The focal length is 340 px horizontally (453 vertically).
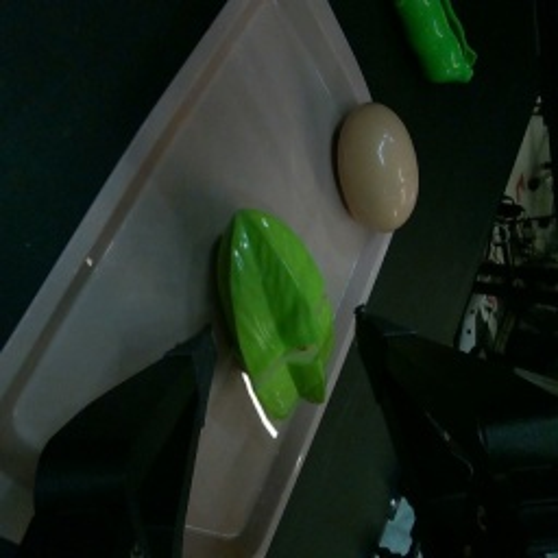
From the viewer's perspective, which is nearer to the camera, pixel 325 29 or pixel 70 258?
pixel 70 258

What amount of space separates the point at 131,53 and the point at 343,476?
227mm

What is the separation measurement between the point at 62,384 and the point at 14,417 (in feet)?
0.051

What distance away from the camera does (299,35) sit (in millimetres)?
174

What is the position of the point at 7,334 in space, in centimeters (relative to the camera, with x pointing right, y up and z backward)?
(-9.1, -1.3, -11.3)

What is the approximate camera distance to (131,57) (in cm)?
12.7

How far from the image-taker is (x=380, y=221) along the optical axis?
0.644ft

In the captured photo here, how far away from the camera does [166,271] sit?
14.3 cm

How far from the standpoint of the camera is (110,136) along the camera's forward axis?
12.6 centimetres

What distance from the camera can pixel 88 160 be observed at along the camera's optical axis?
123 mm

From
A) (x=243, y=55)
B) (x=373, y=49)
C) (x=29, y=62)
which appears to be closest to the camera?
(x=29, y=62)

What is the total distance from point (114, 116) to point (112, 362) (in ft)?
0.232

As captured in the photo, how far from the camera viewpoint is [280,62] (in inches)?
6.60

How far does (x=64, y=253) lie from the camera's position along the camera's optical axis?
121mm

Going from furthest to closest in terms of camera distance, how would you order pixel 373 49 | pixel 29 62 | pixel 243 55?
pixel 373 49
pixel 243 55
pixel 29 62

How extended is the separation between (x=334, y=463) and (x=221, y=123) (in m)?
0.180

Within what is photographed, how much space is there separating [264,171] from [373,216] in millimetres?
67

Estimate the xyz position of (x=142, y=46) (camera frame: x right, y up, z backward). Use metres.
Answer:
(-0.052, 0.067, -0.129)

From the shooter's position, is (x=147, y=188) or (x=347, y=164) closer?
(x=147, y=188)

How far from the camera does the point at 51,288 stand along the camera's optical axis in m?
0.119

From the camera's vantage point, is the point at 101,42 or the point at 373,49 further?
the point at 373,49

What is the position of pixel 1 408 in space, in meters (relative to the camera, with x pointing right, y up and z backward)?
(-0.094, -0.032, -0.114)

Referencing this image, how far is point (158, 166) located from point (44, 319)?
0.059 meters
